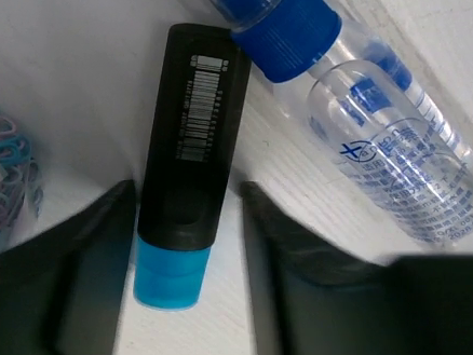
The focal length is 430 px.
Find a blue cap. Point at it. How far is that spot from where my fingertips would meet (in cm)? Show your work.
Where the fingertips would meet: at (187, 190), depth ≈ 14.9 cm
Blue cap: at (171, 276), depth ≈ 15.0 cm
Forward = object depth - fingertip depth = 15.0 - 14.9 = 0.1 cm
Right of the fingertips ≈ -0.6 cm
Down from the fingertips ≈ 3.1 cm
Straight-line distance = √(forward² + right² + down²) = √(0.1² + (-0.6)² + 3.1²) = 3.2 cm
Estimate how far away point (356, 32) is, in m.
0.11
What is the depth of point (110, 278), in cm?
11.1
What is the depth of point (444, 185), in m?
0.12
